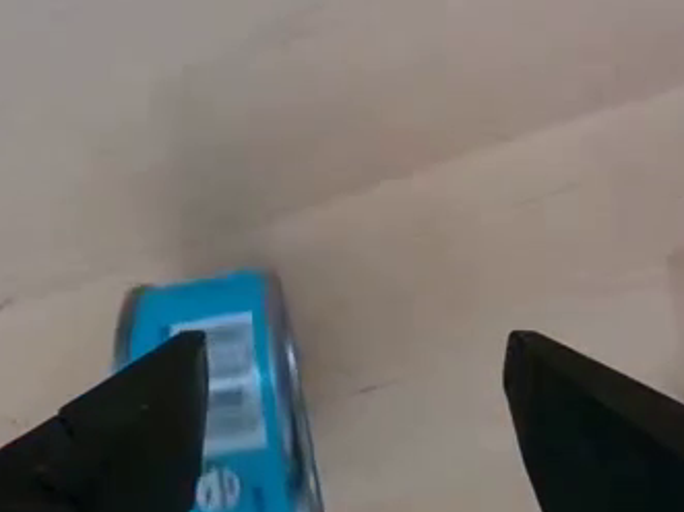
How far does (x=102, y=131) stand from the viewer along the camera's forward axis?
199mm

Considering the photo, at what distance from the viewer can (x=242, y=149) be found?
0.206 metres

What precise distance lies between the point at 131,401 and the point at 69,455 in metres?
0.013

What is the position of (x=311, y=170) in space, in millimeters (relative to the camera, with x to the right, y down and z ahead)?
(-10, -27, 211)

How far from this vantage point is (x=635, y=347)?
24.1cm

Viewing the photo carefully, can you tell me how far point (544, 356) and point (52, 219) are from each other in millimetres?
162

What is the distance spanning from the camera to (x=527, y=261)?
0.748 ft

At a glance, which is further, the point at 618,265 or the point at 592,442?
the point at 618,265

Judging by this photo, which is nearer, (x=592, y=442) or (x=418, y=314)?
(x=592, y=442)

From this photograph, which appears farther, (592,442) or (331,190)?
(331,190)

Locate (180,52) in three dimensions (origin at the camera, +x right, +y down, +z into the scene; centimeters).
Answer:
(-4.9, -6.2, 19.7)

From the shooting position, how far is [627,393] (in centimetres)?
8.5

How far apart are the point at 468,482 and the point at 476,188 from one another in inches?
4.13

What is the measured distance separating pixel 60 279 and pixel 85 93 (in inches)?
2.33

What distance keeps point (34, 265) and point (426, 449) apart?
0.146 metres

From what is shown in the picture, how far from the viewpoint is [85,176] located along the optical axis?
201 millimetres

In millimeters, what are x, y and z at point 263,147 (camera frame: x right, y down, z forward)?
(-25, -34, 207)

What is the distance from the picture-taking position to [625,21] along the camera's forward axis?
0.704 ft

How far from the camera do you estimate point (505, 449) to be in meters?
0.243

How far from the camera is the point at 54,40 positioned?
0.191m

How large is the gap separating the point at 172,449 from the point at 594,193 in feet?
0.596
